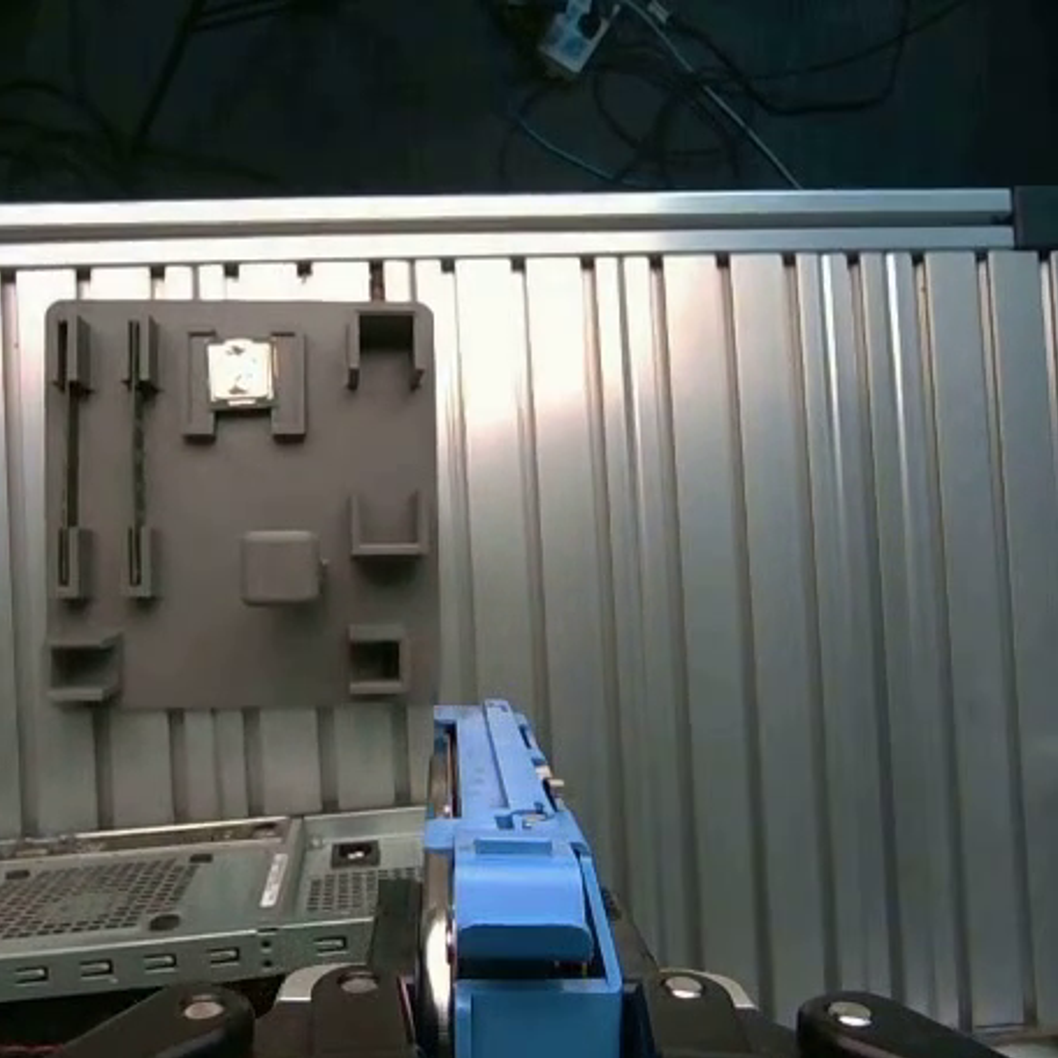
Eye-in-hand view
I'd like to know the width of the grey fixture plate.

7.9in

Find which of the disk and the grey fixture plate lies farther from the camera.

the grey fixture plate

